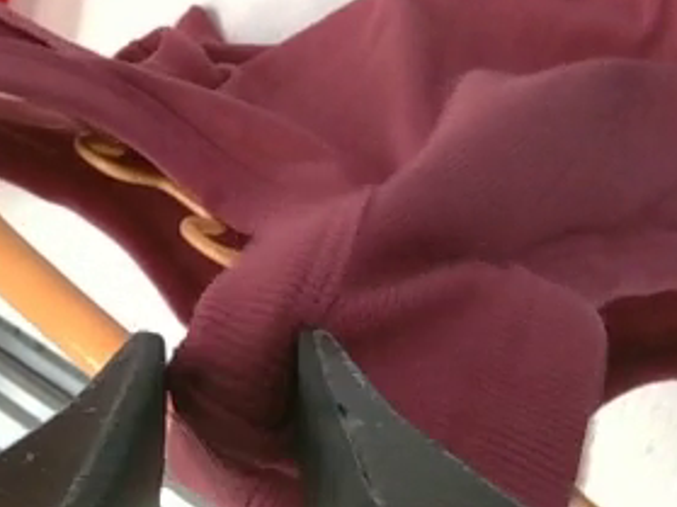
From the viewpoint of this photo, the spot at <35, 78> is 7.3 in away.
The distance from the camera to the spot at <260, 294> comes out to 5.9 in.
The spot at <260, 294> lies at a distance from the spot at <547, 326> of about 2.5 in.
The spot at <559, 481> appears at a camera distance of 6.9 in.
The scene depth at the spot at <469, 304> is 7.0 in.
